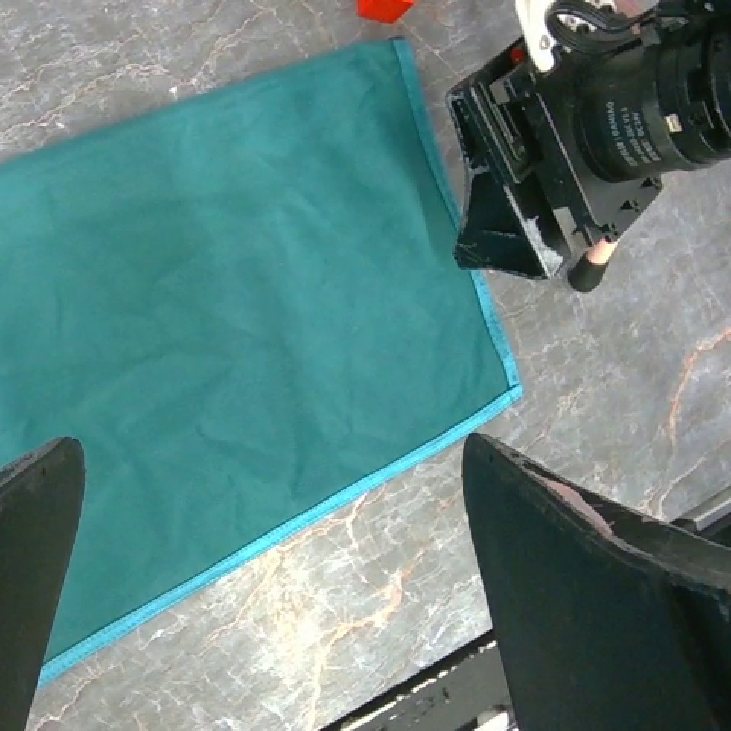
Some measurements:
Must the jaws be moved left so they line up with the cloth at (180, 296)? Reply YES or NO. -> YES
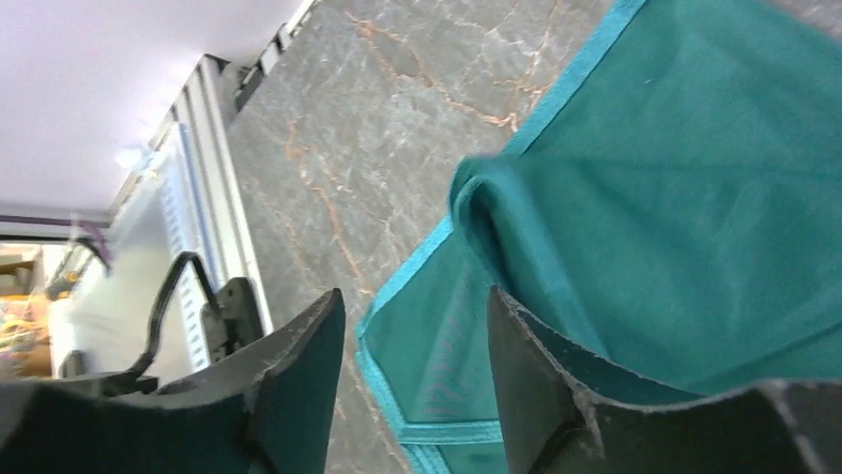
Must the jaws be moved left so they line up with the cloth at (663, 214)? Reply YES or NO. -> NO
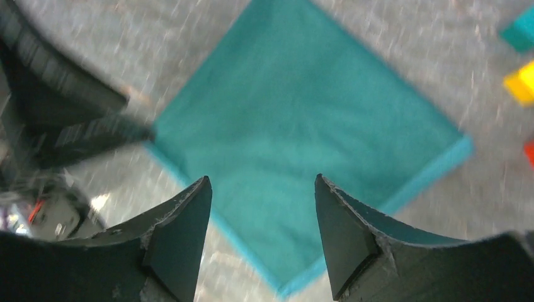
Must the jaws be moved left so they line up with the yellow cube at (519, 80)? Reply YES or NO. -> NO
